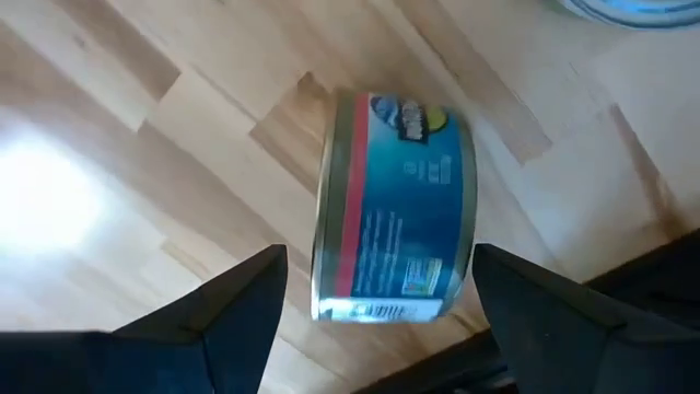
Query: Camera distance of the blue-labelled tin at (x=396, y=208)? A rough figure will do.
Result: ~10 cm
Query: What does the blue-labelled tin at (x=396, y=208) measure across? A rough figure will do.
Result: ~5 cm
